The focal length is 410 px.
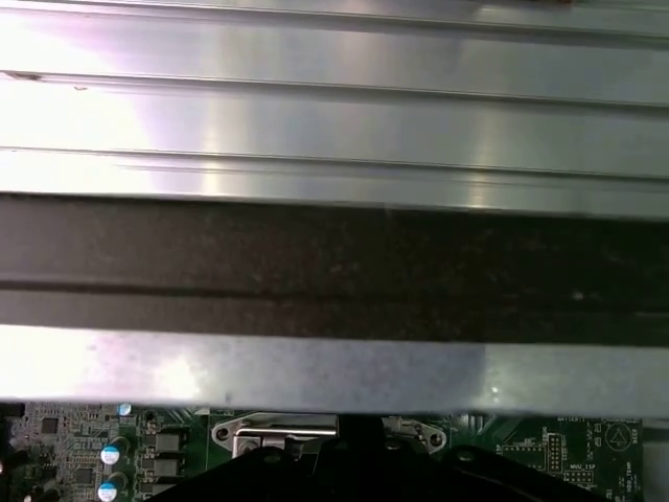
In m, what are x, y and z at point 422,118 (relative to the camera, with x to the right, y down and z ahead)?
(0.047, -0.074, 0.222)

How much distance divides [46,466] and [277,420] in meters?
0.10

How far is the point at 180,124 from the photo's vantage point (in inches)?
8.56

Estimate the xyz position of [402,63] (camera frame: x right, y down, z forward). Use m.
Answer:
(0.037, -0.103, 0.220)

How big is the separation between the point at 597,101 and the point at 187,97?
8.63 inches

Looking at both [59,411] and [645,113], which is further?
[645,113]

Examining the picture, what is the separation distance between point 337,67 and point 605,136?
0.15 meters

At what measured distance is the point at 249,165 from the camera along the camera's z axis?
0.22m

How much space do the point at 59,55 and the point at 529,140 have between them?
0.25m

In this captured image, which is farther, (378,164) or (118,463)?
(378,164)

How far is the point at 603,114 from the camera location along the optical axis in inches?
8.74

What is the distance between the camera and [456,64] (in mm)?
221

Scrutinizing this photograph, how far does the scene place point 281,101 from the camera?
21.9cm

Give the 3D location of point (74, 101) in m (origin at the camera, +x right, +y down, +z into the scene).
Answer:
(-0.136, -0.081, 0.215)

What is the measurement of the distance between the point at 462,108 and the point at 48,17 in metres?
0.22

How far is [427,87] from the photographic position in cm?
22.0

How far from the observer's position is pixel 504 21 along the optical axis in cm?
22.0

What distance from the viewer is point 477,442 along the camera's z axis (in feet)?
0.60

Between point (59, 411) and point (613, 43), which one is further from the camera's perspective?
point (613, 43)

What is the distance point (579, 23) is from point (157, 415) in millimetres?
290

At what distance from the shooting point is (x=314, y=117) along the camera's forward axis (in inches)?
8.66
